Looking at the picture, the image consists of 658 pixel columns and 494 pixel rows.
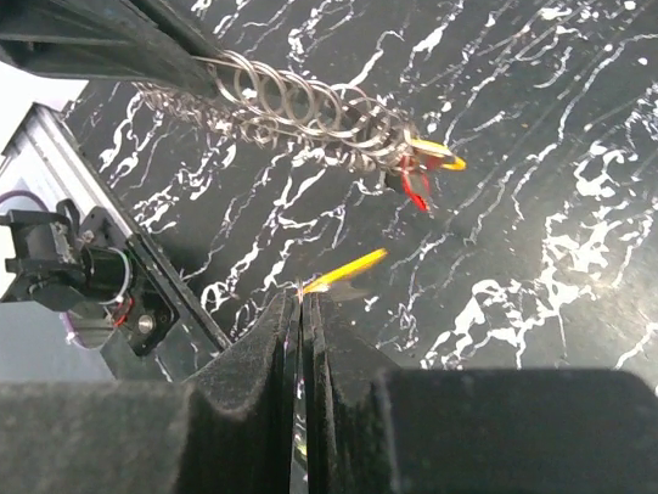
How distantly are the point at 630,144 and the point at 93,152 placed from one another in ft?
1.94

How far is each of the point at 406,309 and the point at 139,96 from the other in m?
0.43

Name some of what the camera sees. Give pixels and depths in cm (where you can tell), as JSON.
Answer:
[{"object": "red-headed key", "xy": [419, 201]}, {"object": "orange-and-white tag", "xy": [349, 269], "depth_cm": 43.6}, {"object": "yellow-headed key", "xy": [440, 162]}, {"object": "keyring", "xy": [294, 107]}]

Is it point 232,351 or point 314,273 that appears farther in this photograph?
point 314,273

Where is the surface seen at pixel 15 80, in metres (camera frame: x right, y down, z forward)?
(-0.431, -0.228, 0.633)

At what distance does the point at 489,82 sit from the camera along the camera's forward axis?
409 millimetres

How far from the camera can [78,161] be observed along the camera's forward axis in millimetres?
618

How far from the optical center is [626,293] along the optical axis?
345mm

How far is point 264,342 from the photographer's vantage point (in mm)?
98

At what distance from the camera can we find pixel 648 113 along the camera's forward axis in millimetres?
356

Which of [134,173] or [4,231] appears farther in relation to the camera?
[134,173]

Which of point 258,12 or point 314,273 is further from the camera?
point 258,12

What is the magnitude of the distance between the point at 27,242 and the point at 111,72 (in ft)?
1.01

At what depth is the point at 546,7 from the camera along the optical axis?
0.40 metres

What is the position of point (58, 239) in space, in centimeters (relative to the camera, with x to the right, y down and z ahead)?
(-25.6, -0.7, 44.2)

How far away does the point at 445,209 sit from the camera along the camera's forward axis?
1.340ft

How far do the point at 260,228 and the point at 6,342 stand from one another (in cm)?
42.7

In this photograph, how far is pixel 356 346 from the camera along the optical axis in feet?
0.32
